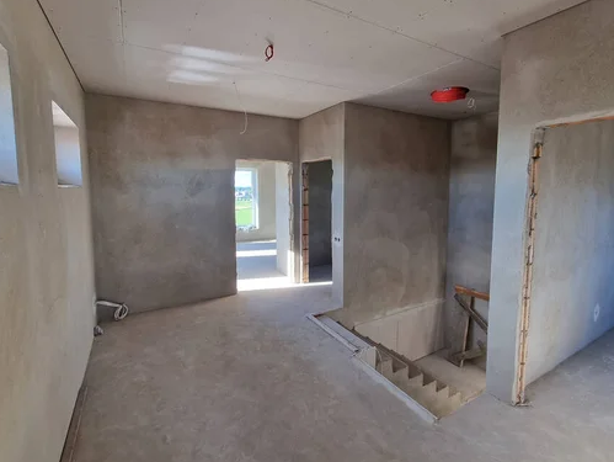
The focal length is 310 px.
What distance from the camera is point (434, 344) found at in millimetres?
5190

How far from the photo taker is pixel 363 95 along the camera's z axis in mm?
3444

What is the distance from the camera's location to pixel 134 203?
12.4ft

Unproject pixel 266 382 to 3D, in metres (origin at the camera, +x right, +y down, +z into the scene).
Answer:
(-0.31, 1.20, 2.58)

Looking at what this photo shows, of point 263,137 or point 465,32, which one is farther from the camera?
point 263,137

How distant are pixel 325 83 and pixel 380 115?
4.19 feet

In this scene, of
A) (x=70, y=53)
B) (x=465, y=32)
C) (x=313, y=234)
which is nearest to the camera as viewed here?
(x=465, y=32)

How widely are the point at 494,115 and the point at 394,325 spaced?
3.38 m

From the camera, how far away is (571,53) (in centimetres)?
166

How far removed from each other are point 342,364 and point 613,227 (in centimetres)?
295

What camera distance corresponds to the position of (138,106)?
145 inches

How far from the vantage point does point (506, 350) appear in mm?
2197

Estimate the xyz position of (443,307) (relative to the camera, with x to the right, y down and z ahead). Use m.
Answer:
(2.30, 1.26, 5.13)

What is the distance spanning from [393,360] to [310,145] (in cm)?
299

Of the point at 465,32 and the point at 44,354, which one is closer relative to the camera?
the point at 44,354

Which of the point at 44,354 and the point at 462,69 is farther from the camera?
the point at 462,69

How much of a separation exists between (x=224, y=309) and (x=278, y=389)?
1764mm

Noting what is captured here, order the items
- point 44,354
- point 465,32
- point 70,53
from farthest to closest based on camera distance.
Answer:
point 70,53
point 465,32
point 44,354

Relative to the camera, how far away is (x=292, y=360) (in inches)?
114

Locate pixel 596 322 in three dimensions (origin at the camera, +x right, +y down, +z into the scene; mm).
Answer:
(2850, 889, 2943)

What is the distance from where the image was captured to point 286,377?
104 inches

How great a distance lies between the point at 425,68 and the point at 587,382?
9.43 feet

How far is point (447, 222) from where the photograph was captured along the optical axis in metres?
4.96
